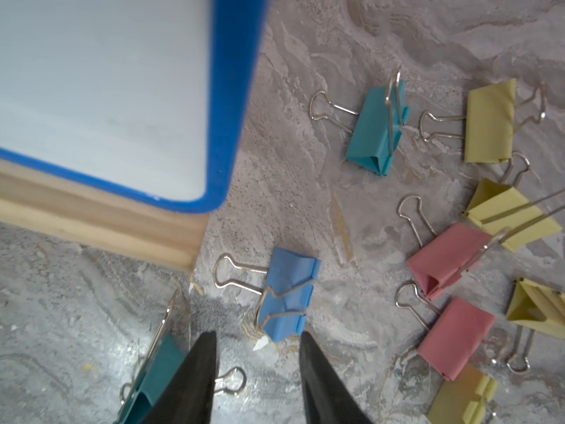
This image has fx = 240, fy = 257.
### Would the gripper still be short of the pink metal binder clip at pixel (453, 339) after advancing 5 inches in the direction it points? Write 1 for yes and 0 for no.
0

### How far to the left or right of where the gripper is pointing is the blue clip at pixel (291, 272)? Reply in plain English.
0.8 inches right, roughly.

### Is the pink metal binder clip at pixel (453, 339) left or right of the robot hand? Reply in plain English.
The pink metal binder clip at pixel (453, 339)? right.

### What forward distance along the gripper's axis separates the fingertips from the blue clip at pixel (291, 272)? Reply in plain English.
The blue clip at pixel (291, 272): 2.4 inches.

